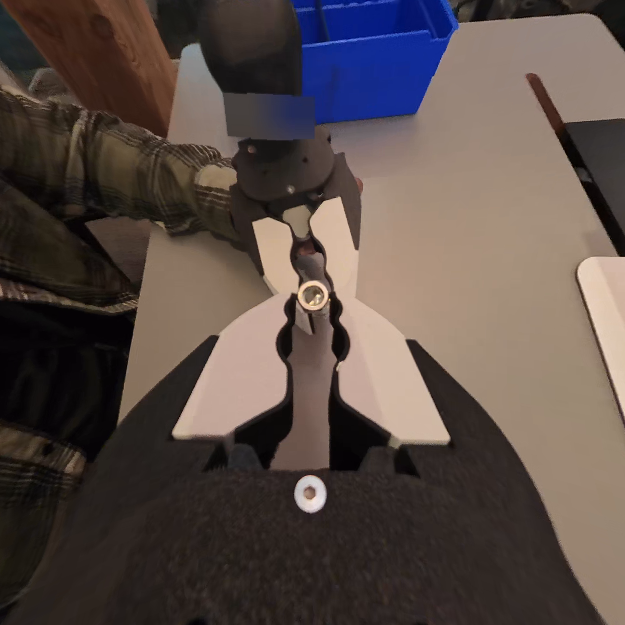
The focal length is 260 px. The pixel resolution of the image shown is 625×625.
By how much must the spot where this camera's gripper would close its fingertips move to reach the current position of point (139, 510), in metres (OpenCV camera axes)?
(-0.032, 0.046, -0.094)

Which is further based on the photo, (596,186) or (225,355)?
(596,186)

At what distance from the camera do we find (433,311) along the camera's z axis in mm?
301

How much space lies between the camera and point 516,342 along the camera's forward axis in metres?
0.286

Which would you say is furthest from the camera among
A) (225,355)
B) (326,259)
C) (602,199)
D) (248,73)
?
(602,199)

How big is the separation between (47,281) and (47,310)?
31mm

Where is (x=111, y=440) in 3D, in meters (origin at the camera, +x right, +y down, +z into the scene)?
(-0.047, 0.030, 0.061)

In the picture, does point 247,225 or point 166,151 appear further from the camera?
point 166,151

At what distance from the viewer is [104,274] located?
14.49 inches

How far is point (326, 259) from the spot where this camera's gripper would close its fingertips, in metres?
0.053

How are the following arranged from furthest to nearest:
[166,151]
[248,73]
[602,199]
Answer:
[602,199] > [166,151] > [248,73]

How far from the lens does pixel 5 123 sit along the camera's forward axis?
259 mm

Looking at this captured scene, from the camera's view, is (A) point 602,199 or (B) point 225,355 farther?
(A) point 602,199

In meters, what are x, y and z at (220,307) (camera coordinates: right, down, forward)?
(-0.110, -0.006, 0.311)

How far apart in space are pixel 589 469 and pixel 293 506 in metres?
0.345

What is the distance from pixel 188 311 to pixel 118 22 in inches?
23.57

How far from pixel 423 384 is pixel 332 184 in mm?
162

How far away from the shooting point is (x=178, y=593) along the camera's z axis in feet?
0.125

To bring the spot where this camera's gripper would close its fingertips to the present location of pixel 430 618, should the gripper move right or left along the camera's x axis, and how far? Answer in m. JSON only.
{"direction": "right", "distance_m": 0.016}

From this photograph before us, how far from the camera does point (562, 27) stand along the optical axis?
0.470m

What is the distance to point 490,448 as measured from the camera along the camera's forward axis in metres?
0.061

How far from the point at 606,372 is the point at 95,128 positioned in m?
0.613

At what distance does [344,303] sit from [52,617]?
104 mm

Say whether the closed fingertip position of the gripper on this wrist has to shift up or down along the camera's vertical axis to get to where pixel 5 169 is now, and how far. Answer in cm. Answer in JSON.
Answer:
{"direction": "up", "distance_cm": 13.8}

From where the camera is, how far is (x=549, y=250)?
0.322 meters

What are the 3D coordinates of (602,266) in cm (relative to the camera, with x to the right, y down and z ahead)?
(34.0, -5.4, 30.8)

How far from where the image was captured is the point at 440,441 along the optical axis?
63 mm
